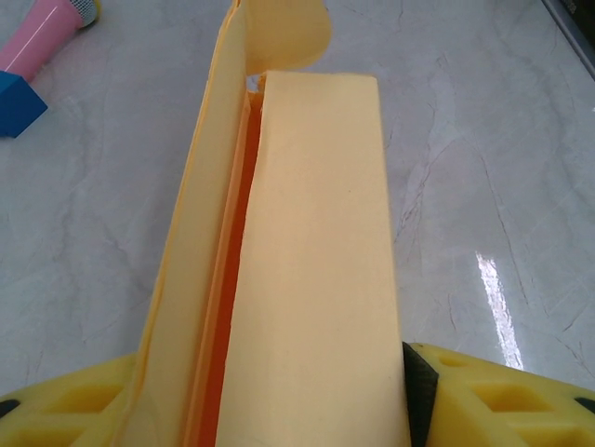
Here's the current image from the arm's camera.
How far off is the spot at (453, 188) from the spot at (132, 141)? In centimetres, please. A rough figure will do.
Looks like 23 centimetres.
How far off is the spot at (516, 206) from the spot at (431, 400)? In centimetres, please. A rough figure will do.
Looks like 18 centimetres.
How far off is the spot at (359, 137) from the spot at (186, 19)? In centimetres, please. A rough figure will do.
Looks like 33 centimetres.
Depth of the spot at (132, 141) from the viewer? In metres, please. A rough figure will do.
0.28 metres from the camera.
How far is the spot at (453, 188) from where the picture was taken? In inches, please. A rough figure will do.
It's about 9 inches away.
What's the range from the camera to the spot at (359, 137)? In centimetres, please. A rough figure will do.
Roughly 11 centimetres from the viewpoint.
